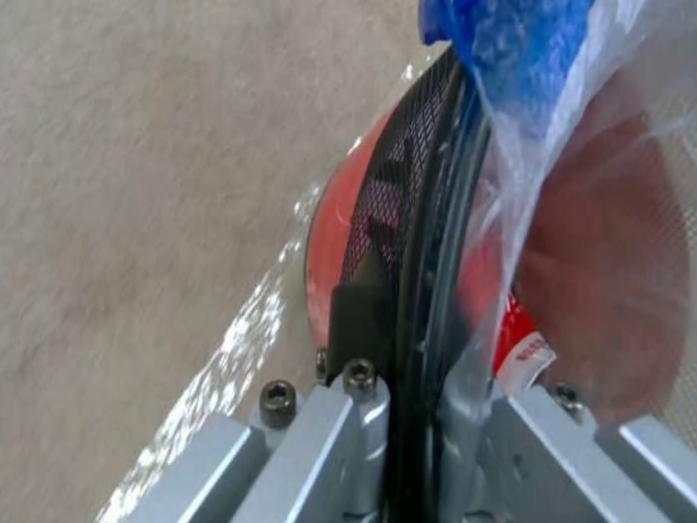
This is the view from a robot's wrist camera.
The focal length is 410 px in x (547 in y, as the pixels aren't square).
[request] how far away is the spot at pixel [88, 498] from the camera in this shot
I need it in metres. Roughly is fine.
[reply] 0.33
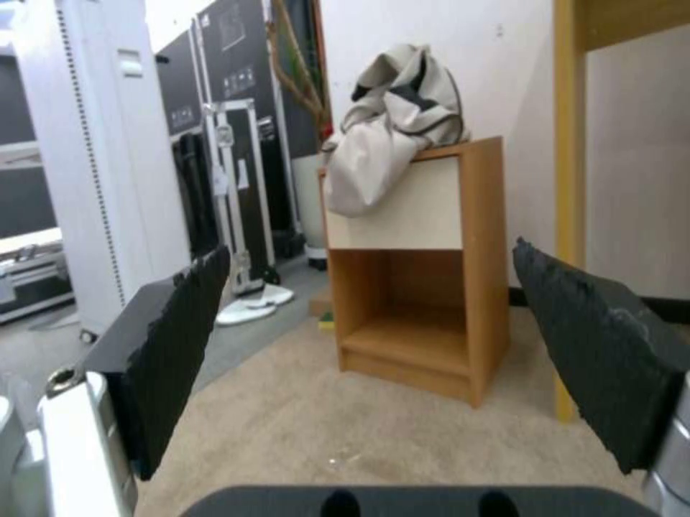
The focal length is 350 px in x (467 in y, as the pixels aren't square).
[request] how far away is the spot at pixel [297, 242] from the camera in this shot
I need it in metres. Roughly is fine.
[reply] 2.18
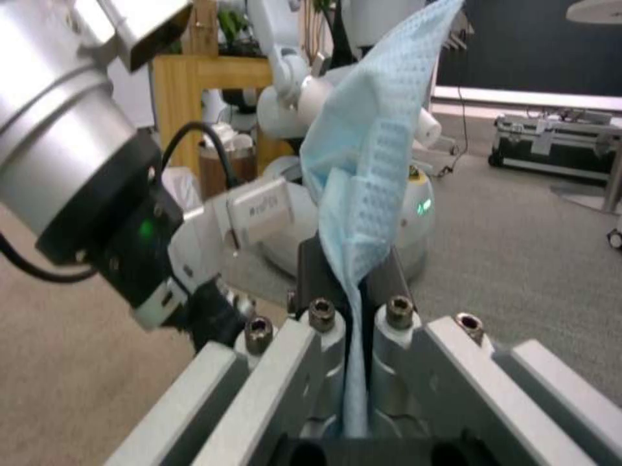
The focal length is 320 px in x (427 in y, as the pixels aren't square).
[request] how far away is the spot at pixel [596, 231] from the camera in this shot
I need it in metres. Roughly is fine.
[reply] 1.32
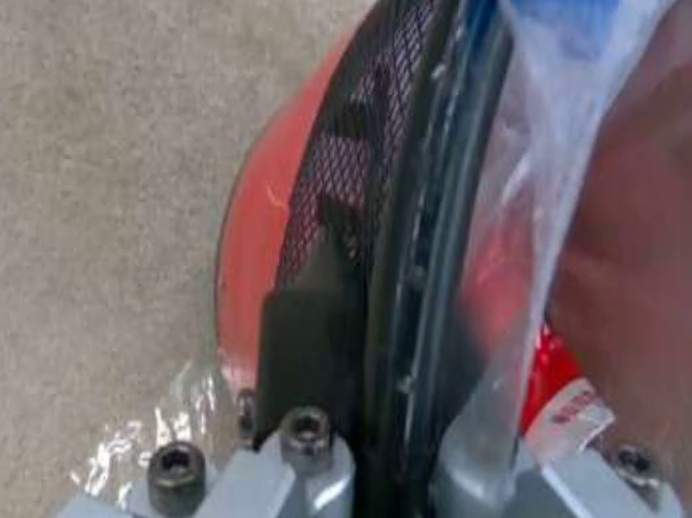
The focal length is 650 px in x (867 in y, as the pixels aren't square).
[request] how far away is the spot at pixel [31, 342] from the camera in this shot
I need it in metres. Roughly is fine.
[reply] 0.34
